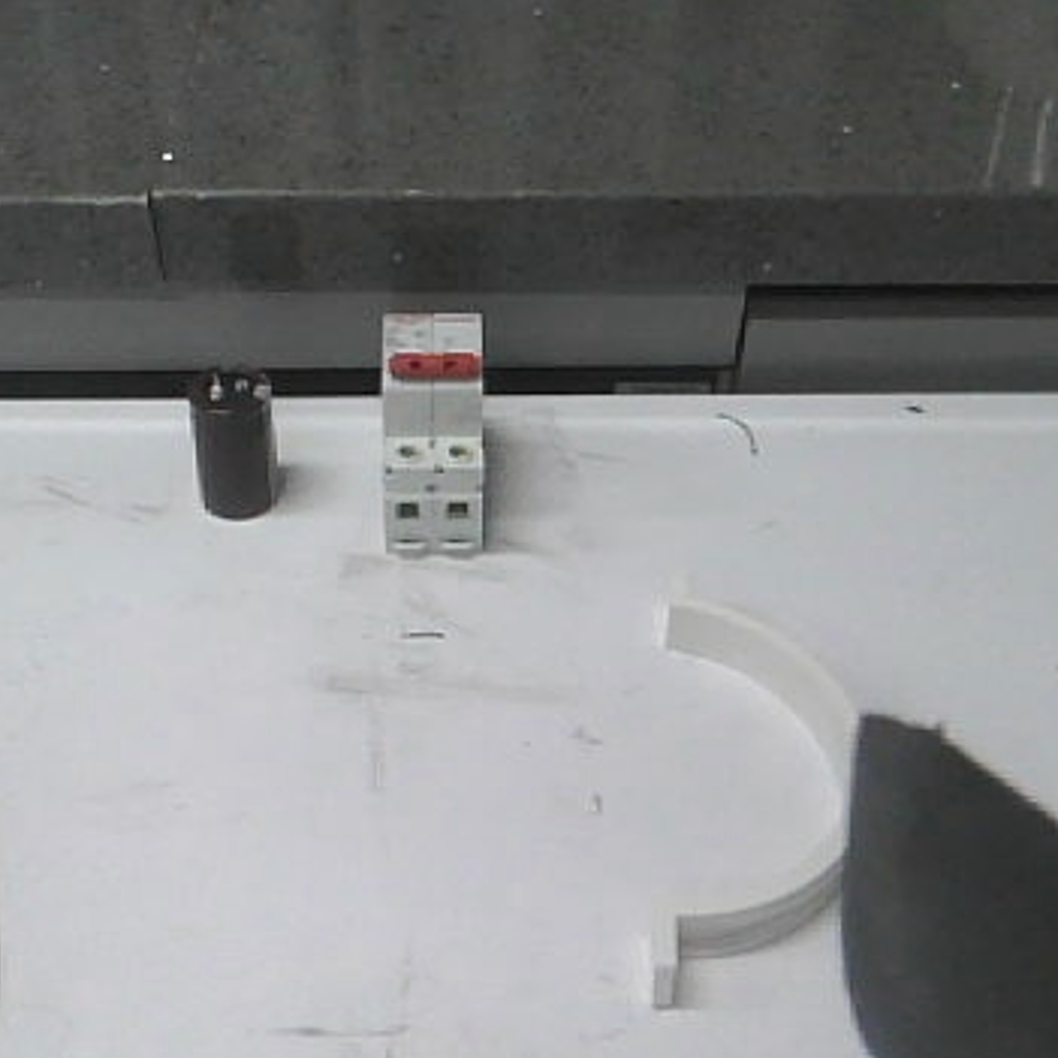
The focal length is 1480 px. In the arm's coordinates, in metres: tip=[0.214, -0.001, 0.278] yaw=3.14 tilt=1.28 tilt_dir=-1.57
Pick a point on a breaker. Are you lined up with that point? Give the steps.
Breaker: pixel (432, 348)
Where the gripper would land if lowered vertically: below the image
Offset right in the image: about 0.001 m
Offset up in the image: about 0.357 m
Image right, in the arm's axes = (cos(yaw), sin(yaw)) = (cos(3.14), sin(3.14)) = (-1.000, 0.002)
Image up, in the arm's axes = (-sin(yaw), cos(yaw)) = (-0.002, -1.000)
Move = offset right * image right + offset up * image up = 0.001 * (-1.000, 0.002) + 0.357 * (-0.002, -1.000) = (-0.002, -0.357) m
New position = tip + move = (0.214, -0.001) + (-0.002, -0.357) = (0.212, -0.358) m
Distance to move = sqrt((-0.002)^2 + (-0.357)^2) = 0.357 m
Lined up (within 0.02 m)? 0.357 >= 0.02, so no
